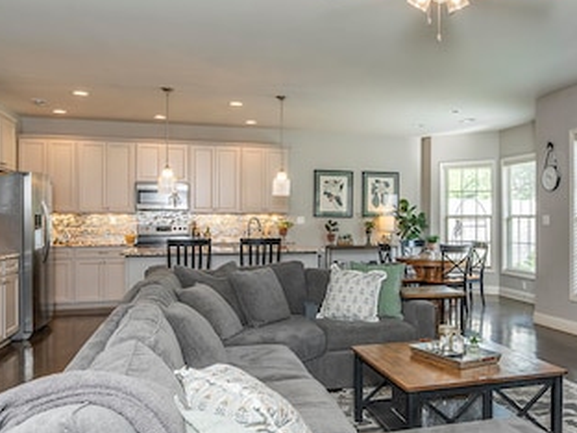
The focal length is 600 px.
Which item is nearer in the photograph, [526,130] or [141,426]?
[141,426]

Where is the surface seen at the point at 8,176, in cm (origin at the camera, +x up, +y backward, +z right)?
(39, -692, -286)

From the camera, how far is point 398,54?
5489mm

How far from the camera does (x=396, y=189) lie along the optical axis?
10.1 meters

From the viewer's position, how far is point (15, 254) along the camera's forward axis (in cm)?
681

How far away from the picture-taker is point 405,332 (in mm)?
4451

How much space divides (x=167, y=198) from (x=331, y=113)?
272 cm

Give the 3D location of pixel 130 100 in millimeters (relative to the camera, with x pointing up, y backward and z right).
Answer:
(1387, -7860, -1859)

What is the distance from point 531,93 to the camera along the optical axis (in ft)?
22.2

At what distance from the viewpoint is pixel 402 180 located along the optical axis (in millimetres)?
10148

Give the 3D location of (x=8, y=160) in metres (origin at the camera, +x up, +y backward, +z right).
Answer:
(0.62, -7.68, -3.17)

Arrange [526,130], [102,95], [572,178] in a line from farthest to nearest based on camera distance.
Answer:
[526,130] → [102,95] → [572,178]

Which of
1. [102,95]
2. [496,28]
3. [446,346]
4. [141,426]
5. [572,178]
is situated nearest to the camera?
[141,426]

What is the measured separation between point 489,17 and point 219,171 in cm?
557

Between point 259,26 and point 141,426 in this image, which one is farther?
point 259,26

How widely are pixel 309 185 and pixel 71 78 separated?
406 cm

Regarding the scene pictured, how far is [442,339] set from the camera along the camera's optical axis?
10.9 feet

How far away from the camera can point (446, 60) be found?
5587 millimetres

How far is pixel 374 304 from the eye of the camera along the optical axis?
15.1ft

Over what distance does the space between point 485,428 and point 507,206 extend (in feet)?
26.1

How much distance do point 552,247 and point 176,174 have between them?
5393 millimetres

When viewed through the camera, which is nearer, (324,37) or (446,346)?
(446,346)

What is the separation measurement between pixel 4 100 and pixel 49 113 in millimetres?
840
